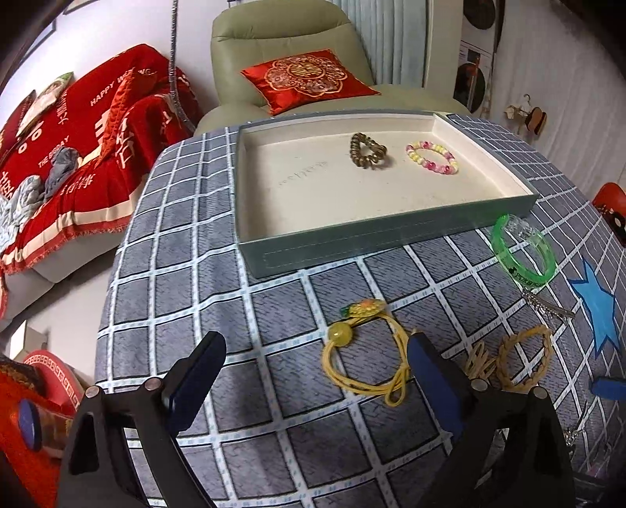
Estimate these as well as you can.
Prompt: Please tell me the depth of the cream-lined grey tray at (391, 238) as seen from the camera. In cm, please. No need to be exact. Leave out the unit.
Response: 16

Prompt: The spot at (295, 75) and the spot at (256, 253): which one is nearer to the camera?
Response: spot at (256, 253)

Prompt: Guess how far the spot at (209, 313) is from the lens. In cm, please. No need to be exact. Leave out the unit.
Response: 14

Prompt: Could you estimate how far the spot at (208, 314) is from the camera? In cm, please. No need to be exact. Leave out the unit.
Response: 14

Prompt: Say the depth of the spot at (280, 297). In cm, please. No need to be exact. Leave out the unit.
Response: 15

